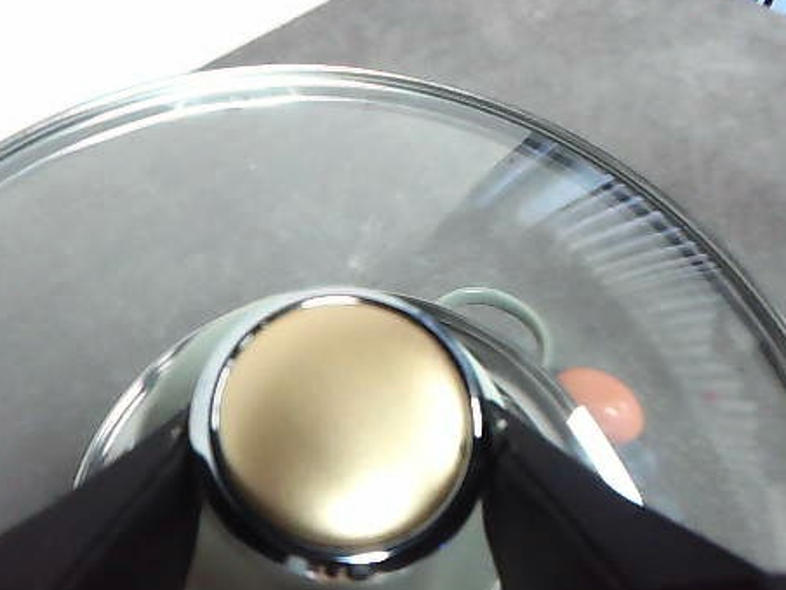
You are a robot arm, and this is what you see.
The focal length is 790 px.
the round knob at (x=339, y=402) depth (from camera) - 11 cm
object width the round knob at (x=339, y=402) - 4 cm
